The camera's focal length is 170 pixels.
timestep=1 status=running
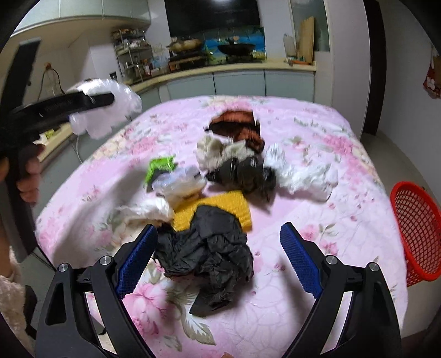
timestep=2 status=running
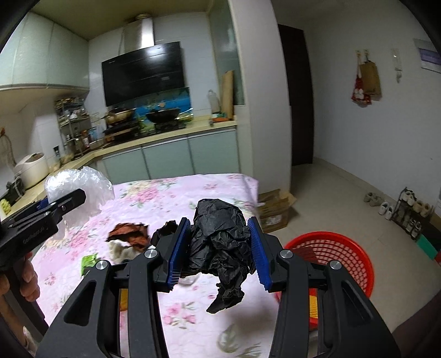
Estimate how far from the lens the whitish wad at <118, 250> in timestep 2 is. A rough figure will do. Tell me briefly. Roughly 27 cm from the viewpoint.
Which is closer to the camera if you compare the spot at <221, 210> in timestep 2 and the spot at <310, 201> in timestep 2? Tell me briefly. the spot at <221, 210> in timestep 2
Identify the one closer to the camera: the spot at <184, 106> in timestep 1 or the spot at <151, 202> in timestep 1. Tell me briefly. The spot at <151, 202> in timestep 1 is closest.
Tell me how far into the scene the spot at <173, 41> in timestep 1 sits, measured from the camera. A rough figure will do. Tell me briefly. I'd say 122 cm.
